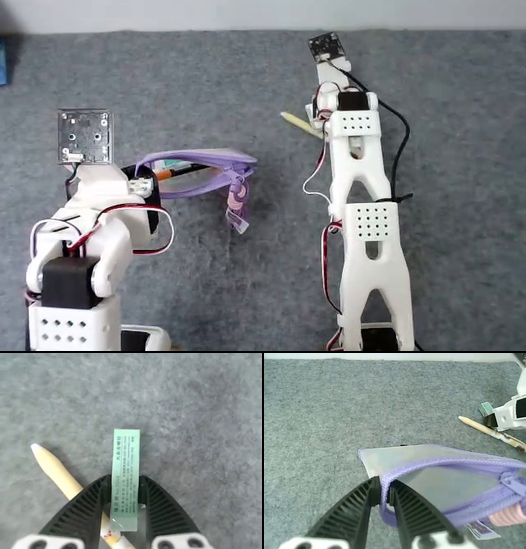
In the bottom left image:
### What's the end-to-end length of the small green stationery box at (x=125, y=476)? A rough figure will do. Reply in plain English.
The estimate for the length of the small green stationery box at (x=125, y=476) is 6 centimeters.

### Does a 3 centimeters opening suffice to grasp the small green stationery box at (x=125, y=476) across its width? Write 1 for yes and 0 for no.
1

### Compute the depth of the cream pen at (x=53, y=469) in camera coordinates. A rough figure will do. Reply in plain English.
From the lens, the cream pen at (x=53, y=469) is about 12 centimeters away.

